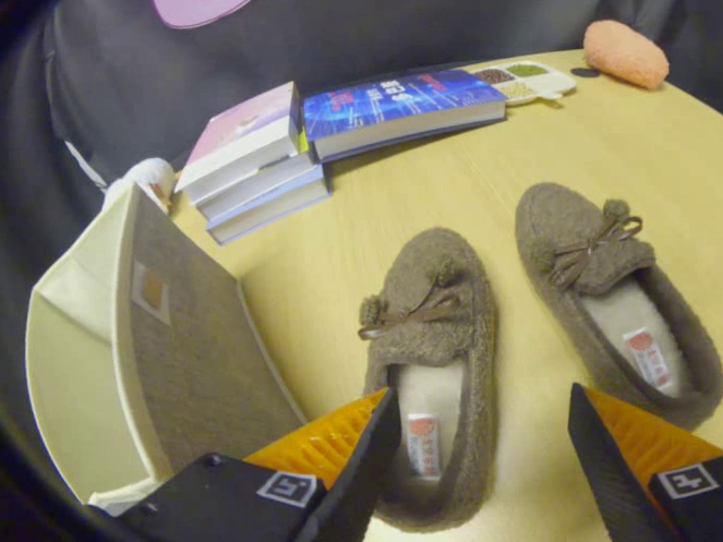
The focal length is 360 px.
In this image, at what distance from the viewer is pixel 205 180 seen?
389 mm

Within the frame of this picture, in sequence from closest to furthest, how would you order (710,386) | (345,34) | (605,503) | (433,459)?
(605,503) < (710,386) < (433,459) < (345,34)

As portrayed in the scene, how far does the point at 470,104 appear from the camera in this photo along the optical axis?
1.261 ft

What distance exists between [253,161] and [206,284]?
0.18 meters

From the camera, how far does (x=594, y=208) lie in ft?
0.70

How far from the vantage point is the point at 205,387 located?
17.8 centimetres

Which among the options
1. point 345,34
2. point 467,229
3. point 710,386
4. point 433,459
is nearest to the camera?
point 710,386

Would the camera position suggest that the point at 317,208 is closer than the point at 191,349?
No

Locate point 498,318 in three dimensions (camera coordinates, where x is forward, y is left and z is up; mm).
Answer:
(243, -98, -41)

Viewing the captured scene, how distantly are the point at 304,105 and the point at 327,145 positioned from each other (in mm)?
143

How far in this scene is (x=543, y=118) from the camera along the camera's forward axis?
392 millimetres

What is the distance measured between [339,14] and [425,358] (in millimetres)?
748

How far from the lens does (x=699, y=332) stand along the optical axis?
127mm

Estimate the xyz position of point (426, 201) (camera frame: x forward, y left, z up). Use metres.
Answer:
(0.358, -0.065, 0.082)

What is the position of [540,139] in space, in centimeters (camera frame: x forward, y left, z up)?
(36.5, -20.5, 18.7)

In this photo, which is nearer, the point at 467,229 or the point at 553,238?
the point at 553,238

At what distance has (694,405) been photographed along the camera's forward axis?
103mm

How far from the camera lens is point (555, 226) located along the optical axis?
21.7cm

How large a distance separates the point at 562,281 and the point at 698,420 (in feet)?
0.41

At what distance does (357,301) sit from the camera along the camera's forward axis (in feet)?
1.00

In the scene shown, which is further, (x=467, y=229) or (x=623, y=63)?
(x=623, y=63)

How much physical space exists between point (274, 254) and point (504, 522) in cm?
35.1

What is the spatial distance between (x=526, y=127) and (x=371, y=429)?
43.9 cm
